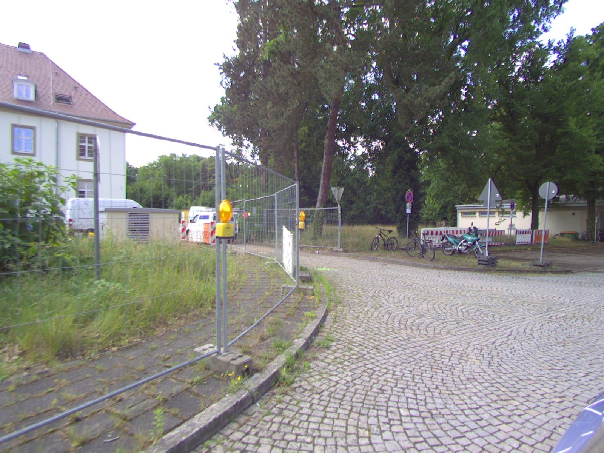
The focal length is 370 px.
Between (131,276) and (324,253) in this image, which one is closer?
(131,276)

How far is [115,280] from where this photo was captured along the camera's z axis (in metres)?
4.83

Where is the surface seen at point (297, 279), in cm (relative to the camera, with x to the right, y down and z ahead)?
(-9, 107, 791)

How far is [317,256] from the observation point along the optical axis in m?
14.1

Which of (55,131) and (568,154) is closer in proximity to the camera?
(568,154)

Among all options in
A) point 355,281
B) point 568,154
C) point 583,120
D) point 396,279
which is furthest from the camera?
point 568,154

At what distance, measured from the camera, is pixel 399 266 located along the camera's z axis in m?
12.2

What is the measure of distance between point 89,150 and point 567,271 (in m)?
33.5

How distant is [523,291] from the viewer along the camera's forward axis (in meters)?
8.44

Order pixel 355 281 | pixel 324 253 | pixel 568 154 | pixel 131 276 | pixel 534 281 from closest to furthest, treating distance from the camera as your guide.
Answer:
1. pixel 131 276
2. pixel 355 281
3. pixel 534 281
4. pixel 324 253
5. pixel 568 154

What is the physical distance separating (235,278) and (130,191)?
239ft

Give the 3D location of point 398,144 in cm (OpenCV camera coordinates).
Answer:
(555, -456, 2159)

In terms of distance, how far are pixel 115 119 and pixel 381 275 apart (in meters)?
8.57

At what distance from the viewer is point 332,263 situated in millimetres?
12247

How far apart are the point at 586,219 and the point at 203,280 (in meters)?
43.3

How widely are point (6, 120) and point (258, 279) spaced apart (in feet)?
100

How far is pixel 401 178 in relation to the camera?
23276 mm

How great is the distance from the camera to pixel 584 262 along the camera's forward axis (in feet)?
52.9

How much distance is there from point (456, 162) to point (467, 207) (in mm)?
28909

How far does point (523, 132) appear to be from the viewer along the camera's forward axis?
25.2 meters

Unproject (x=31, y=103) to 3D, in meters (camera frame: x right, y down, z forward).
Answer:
(-1.55, -0.68, 2.12)

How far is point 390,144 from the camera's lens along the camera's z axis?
23.0 metres

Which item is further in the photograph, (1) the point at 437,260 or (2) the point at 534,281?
(1) the point at 437,260
